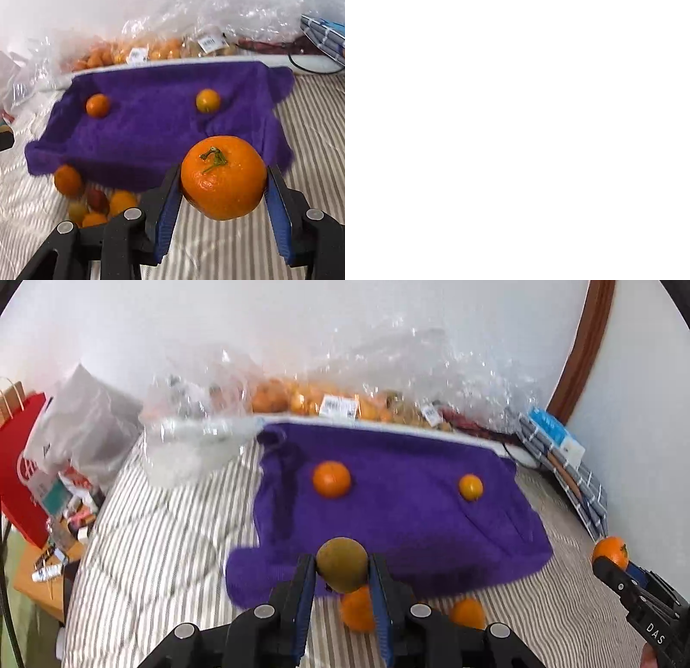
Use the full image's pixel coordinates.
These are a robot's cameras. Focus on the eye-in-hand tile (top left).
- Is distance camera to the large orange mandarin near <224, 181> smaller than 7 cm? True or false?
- False
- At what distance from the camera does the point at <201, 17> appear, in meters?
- The depth is 0.425 m.
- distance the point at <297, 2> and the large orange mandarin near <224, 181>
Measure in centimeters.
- Straight line: 42.2 cm.
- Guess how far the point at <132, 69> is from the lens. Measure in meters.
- Close to 0.402 m.
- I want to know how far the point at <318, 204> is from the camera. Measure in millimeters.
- It's 192 mm away.
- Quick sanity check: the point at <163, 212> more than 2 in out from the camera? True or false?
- True
